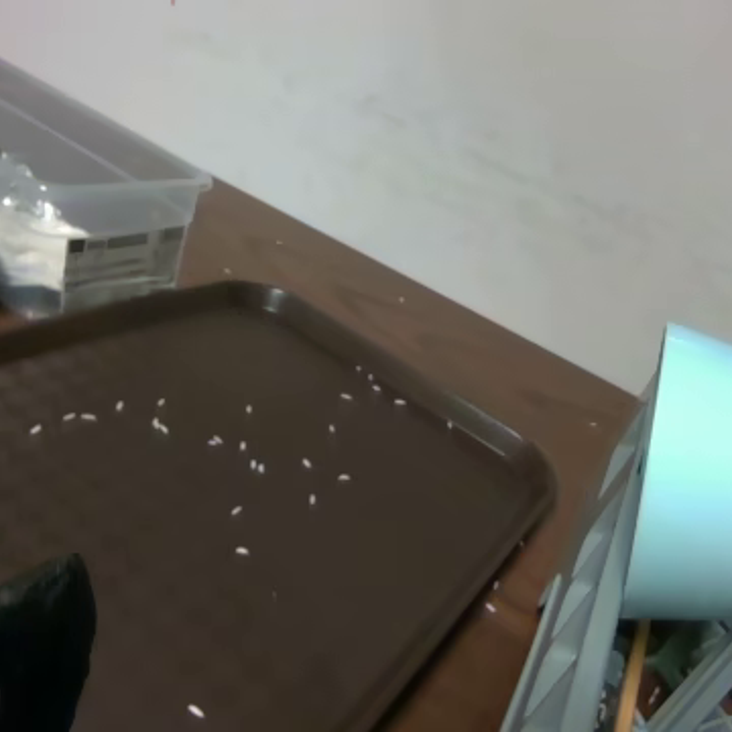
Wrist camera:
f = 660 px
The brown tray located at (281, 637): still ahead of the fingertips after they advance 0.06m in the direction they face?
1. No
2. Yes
2
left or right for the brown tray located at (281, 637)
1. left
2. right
1
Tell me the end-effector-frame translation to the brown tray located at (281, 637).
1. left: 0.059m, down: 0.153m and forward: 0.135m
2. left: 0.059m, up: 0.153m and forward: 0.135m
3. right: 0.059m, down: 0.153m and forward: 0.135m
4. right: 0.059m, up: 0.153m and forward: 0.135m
1
